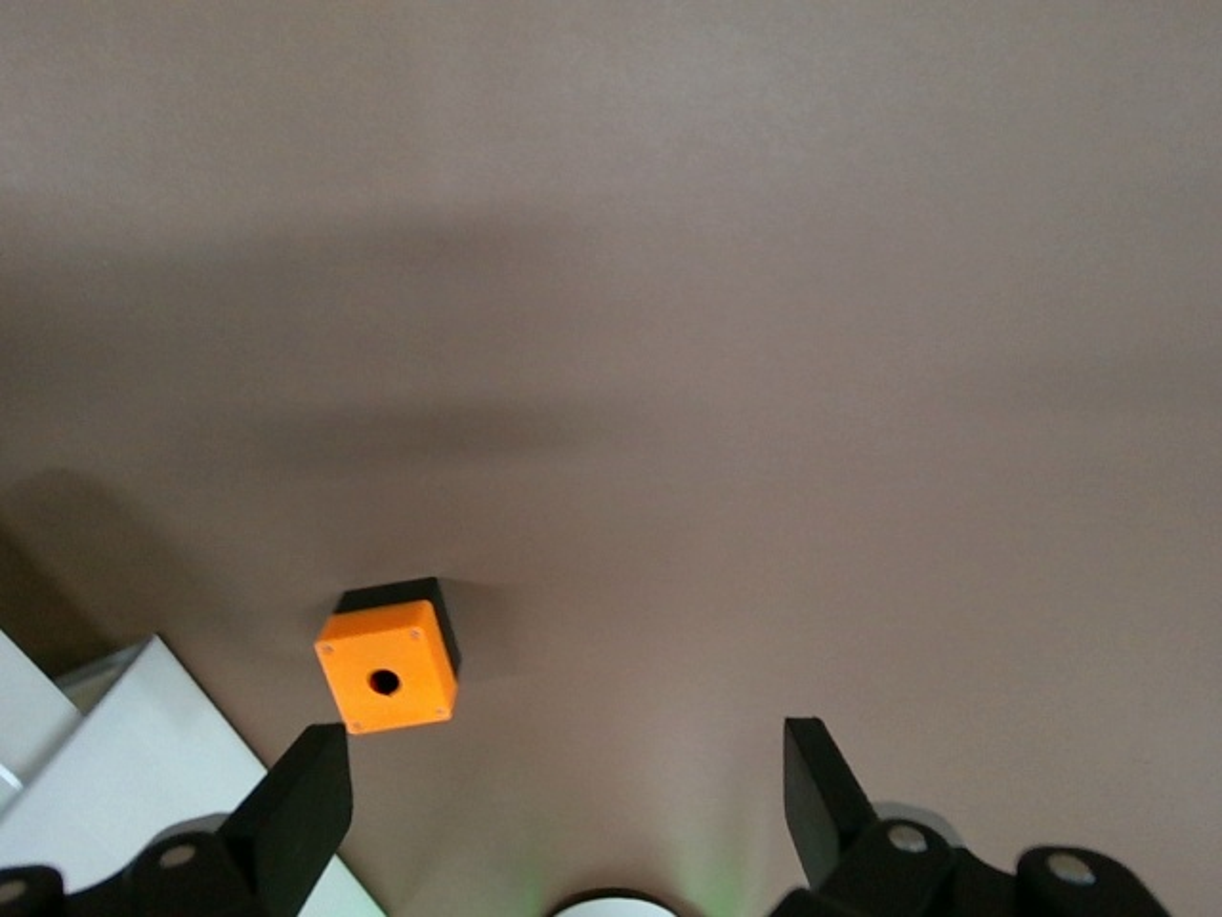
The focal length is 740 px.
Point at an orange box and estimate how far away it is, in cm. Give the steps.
Location: (388, 650)
Opposite edges: (376, 586), (399, 726)
Apparent size = √((399 − 376)² + (726 − 586)²) = 142 px
Physical size ≈ 9.7 cm
Depth = focal length × physical size ÷ apparent size = 740 × 9.7 ÷ 142 = 50.5 cm
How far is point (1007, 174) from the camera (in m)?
0.447
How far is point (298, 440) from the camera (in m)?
0.489
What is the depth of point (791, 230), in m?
0.454
